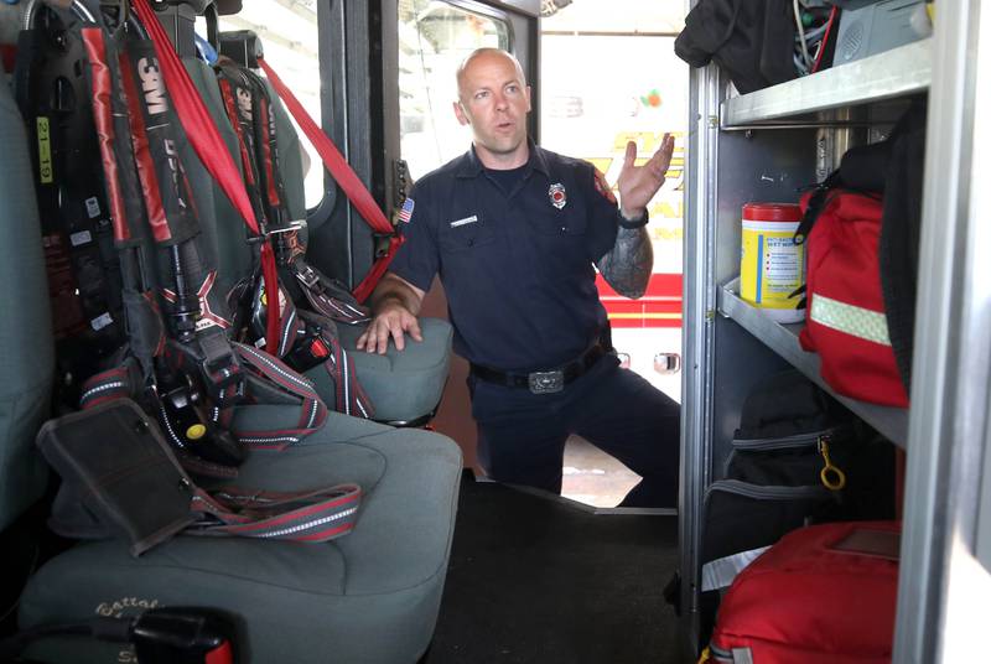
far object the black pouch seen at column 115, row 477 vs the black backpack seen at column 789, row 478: black backpack
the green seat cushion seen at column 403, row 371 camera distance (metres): 2.71
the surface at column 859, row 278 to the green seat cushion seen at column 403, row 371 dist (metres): 1.12
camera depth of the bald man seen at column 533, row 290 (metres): 3.59
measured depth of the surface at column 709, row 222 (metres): 2.48
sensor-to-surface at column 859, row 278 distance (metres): 1.80
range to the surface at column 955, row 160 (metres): 1.46
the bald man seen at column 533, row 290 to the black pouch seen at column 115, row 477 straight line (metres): 1.75
